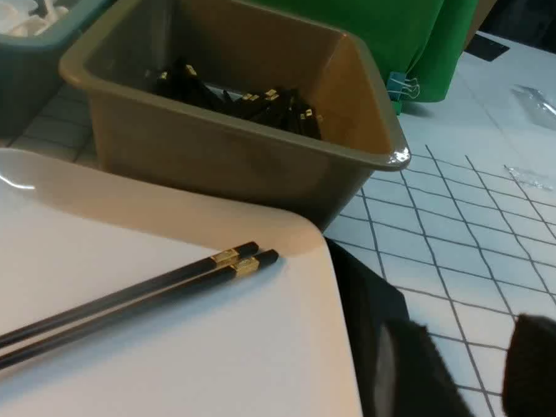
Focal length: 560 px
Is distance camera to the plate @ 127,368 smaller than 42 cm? Yep
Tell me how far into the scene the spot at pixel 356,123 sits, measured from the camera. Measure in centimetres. 47.1 cm
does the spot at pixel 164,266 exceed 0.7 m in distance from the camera Nope
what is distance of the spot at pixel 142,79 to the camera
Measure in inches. 20.0 in
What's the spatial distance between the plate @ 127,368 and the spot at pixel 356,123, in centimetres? 28.4 cm
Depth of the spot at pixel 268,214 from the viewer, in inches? 15.1 in
